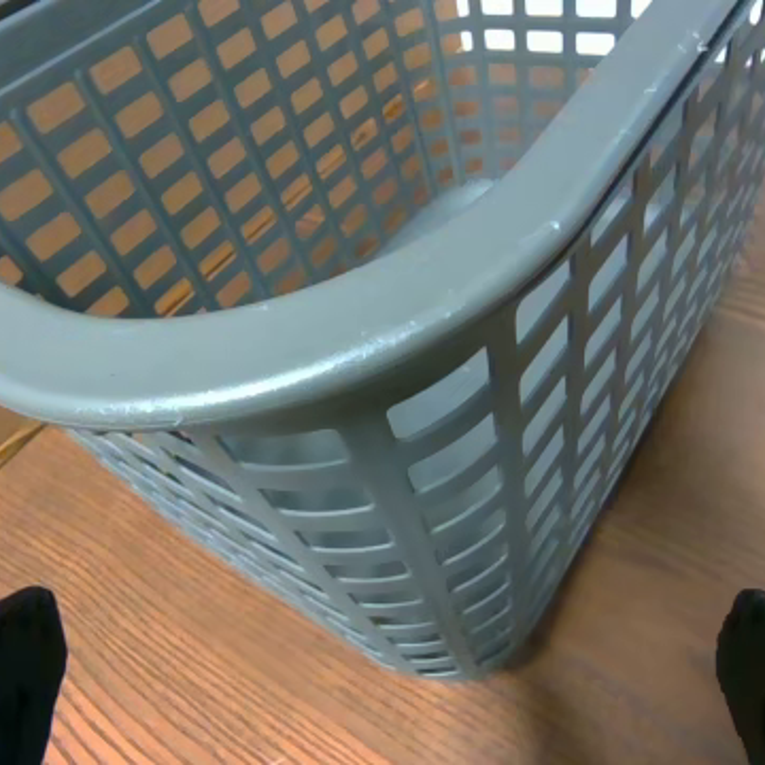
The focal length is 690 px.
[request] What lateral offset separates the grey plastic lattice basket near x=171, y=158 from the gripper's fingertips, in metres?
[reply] 0.11 metres left
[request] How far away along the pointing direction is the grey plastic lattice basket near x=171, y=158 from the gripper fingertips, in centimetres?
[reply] 31 centimetres
